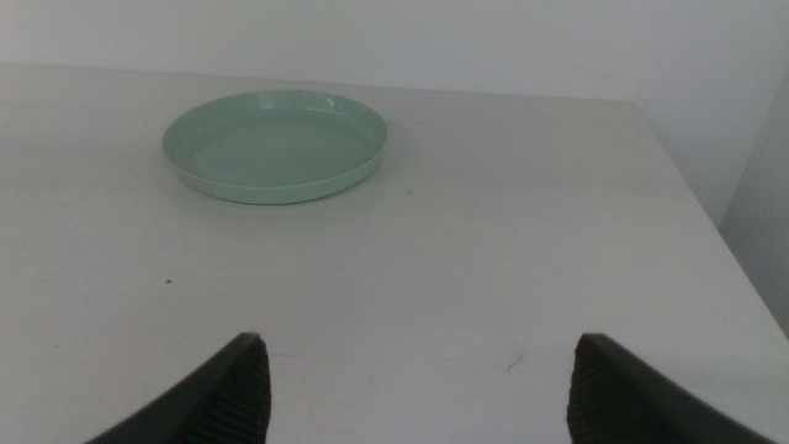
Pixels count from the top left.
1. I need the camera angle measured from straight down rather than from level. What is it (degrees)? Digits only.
55
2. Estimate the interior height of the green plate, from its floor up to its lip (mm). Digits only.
18
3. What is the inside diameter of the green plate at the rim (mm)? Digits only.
170
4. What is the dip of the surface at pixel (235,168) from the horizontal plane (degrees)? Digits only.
0
